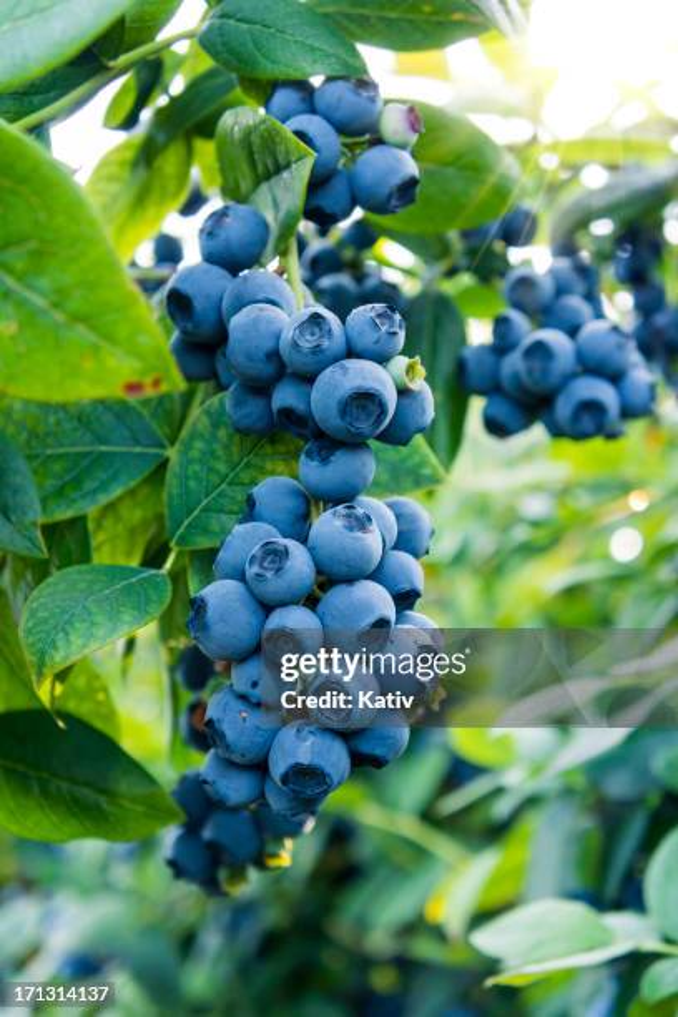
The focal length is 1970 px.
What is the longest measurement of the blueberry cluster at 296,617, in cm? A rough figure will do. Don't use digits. eight centimetres
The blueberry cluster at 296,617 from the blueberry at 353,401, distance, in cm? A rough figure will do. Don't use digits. four centimetres
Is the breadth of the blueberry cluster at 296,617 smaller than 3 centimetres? no
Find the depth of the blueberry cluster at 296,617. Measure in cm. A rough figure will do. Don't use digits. thirty-five centimetres
